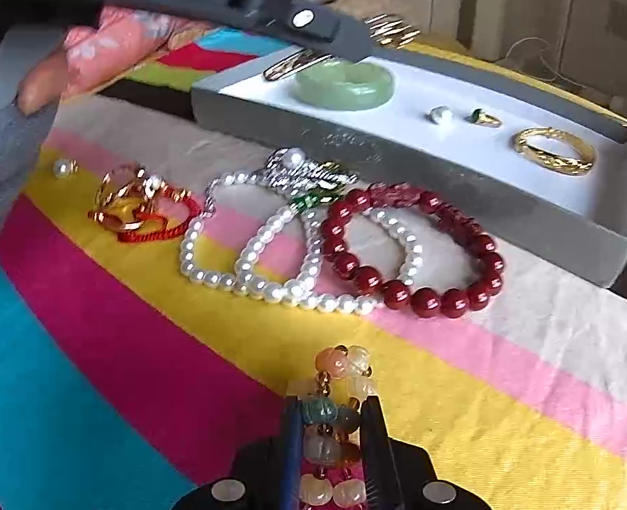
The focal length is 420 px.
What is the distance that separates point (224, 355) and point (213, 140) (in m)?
0.18

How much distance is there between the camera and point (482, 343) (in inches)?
6.02

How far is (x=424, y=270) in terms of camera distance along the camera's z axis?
183 millimetres

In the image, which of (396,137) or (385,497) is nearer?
(385,497)

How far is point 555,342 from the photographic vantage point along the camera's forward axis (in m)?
0.15

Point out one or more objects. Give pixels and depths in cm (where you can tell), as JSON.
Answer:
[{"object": "tray", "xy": [462, 189], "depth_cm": 19.4}, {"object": "pastel bead bracelet", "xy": [334, 472]}, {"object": "single pearl", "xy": [64, 167], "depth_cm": 26.5}, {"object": "pearl necklace", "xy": [269, 251]}, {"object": "red cord bracelet", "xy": [145, 210]}, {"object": "dark red bead bracelet", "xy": [413, 251]}]

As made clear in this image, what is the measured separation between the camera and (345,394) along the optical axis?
111mm

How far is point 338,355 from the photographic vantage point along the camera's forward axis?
0.12 metres

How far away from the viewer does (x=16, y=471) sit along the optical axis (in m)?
0.12

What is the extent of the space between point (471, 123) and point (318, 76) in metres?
0.13

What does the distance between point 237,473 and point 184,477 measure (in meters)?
0.05

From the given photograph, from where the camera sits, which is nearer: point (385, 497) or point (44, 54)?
point (385, 497)

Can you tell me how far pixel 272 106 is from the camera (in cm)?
24.1

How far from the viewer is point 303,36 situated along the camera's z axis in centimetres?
13.8

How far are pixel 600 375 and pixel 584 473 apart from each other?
0.04 meters

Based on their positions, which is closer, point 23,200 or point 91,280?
point 91,280

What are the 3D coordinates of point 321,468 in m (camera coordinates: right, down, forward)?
(0.002, 0.057, 0.104)

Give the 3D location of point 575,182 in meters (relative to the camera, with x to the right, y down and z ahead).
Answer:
(0.167, -0.051, 0.234)
